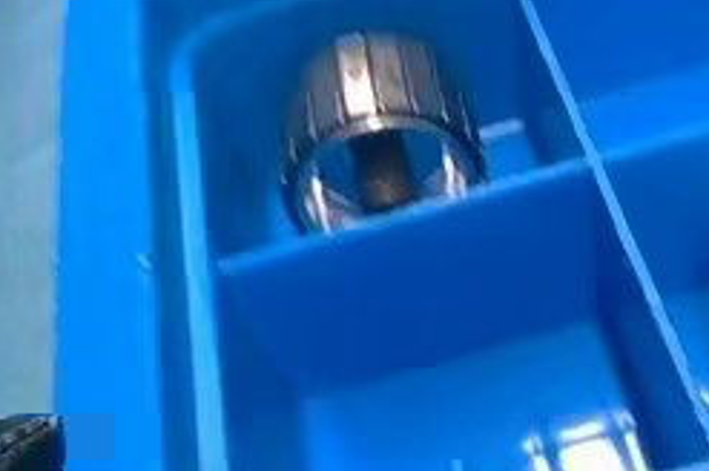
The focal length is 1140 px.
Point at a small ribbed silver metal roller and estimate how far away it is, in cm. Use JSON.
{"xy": [380, 136], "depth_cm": 18.1}
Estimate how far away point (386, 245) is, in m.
0.163
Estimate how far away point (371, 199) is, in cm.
17.9
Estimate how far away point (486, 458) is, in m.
0.172
